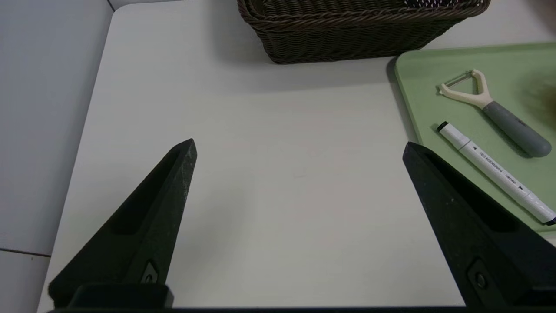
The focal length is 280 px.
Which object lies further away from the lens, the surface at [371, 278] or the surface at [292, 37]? The surface at [292, 37]
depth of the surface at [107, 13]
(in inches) 18.1 in
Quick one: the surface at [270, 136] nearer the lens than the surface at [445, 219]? No
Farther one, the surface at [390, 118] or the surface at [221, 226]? The surface at [390, 118]
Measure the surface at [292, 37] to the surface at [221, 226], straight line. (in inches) 9.3 in
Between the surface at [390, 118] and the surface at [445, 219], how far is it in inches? 11.7 in
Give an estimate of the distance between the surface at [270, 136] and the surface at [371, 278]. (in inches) 7.7 in
